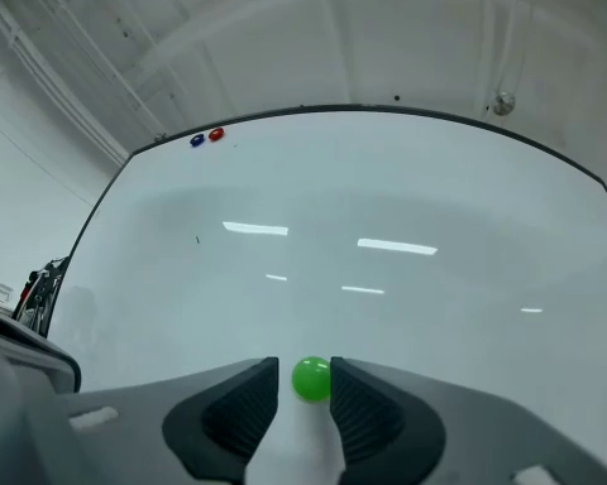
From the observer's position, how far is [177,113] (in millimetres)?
2086

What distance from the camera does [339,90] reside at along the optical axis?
5.722ft

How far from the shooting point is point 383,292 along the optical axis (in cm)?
13.5

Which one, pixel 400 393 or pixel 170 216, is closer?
pixel 400 393

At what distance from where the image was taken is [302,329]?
5.20 inches

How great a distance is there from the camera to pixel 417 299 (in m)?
0.13

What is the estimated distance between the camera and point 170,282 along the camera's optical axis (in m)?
0.17

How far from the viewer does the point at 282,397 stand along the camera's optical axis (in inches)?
4.31

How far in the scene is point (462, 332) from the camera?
10.8cm

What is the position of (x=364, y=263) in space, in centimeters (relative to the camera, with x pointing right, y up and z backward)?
(4.9, -1.6, -14.9)

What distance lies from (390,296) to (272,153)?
219 mm

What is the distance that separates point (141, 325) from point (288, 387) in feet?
0.56

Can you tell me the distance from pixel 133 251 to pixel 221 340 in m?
0.19

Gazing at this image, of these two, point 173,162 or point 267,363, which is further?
point 173,162

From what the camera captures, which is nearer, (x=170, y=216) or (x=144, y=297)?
(x=144, y=297)

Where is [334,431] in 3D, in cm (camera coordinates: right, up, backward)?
(2.1, -12.7, -9.3)

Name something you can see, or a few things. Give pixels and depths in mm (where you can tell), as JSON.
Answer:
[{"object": "large white whiteboard", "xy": [405, 192], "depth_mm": 176}, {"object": "small round green magnet", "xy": [312, 378]}]

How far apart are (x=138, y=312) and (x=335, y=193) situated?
248 millimetres
